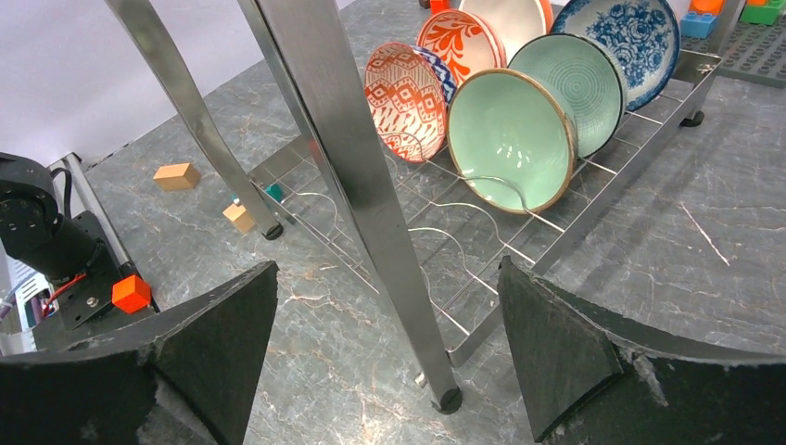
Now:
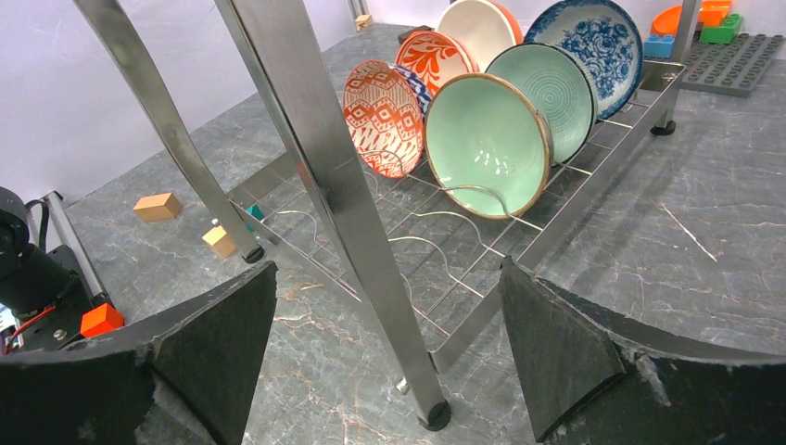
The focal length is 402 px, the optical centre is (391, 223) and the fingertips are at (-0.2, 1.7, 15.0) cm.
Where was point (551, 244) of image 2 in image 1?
[568, 239]
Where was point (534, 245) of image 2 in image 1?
[556, 244]
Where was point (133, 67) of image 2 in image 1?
[155, 53]
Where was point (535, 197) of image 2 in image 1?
[556, 195]
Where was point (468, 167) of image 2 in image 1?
[490, 158]
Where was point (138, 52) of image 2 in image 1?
[161, 37]
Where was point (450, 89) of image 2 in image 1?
[474, 83]
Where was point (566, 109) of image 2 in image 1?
[593, 100]
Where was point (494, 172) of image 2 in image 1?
[515, 165]
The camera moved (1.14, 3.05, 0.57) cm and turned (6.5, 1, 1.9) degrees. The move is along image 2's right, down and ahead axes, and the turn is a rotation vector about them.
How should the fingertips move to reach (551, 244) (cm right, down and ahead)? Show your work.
Match in image 1: (568, 239)
Lens distortion: small
Corrected for the turn = (568, 239) rotated by (-6.5, -1, -1.9) degrees = (563, 279)
Shift in y = 279 - 244 = 35 px
Pixels from centre = 279 - 223 = 56 px
Depth = (focal length · move down - pixels from centre · move ahead) / shift = (402 · 3.05 - 56 · 0.57) / 35 = (1226.1 - 31.92) / 35 = 1194.18 / 35 = 34.1 cm
Right of the camera = (x - centre x) · depth / focal length = (551 - 391) · 34.1 / 402 = 13.6 cm
Down from the camera = (y - centre y) · depth / focal length = (244 - 223) · 34.1 / 402 = 1.8 cm
Offset = (right, down, depth) - fingertips = (13.6, 1.8, 34.1) - (-0.2, 1.7, 15.0) = (13.8, 0.1, 19.1) cm
Is that point where the fingertips would close? no
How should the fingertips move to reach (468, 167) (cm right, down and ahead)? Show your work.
Match in image 1: (490, 158)
Lens distortion: small
Corrected for the turn = (490, 158) rotated by (-6.5, -1, -1.9) degrees = (480, 201)
Shift in y = 201 - 167 = 34 px
Pixels from centre = 201 - 223 = -22 px
Depth = (focal length · move down - pixels from centre · move ahead) / shift = (402 · 3.05 - (-22) · 0.57) / 34 = (1226.1 - (-12.54)) / 34 = 1238.64 / 34 = 36.4 cm
Right of the camera = (x - centre x) · depth / focal length = (468 - 391) · 36.4 / 402 = 7.0 cm
Down from the camera = (y - centre y) · depth / focal length = (167 - 223) · 36.4 / 402 = -5.1 cm
Offset = (right, down, depth) - fingertips = (7.0, -5.1, 36.4) - (-0.2, 1.7, 15.0) = (7.2, -6.8, 21.4) cm
Is that point where the fingertips would close? no
